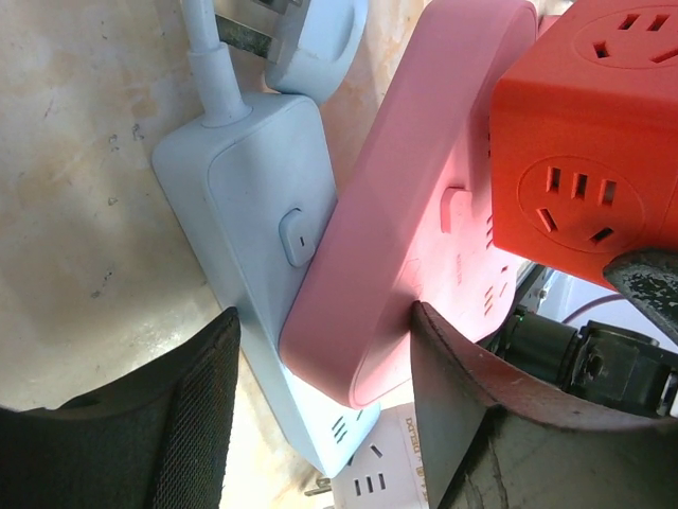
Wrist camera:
Which is closest to the camera between the spot at pixel 295,440 and the pale blue strip at 250,202?
the pale blue strip at 250,202

For this image, is the camera closer to the spot at pixel 640,347 or not, when compared with the pink socket strip at 399,213?
no

Is the camera more than 0.057 meters away from the spot at pixel 291,138?
yes

Camera-to-spot at pixel 271,415 range?
0.208 meters

How much distance separates the camera from the spot at pixel 225,352?
0.117 meters

Could you estimate how far the spot at pixel 374,299 is from the camera?
0.129 meters

How far does the spot at pixel 392,327 lie from the point of view of this shot?
0.136 meters

How far does the spot at pixel 271,415 sit from the pink socket strip at 399,213?
0.126 meters

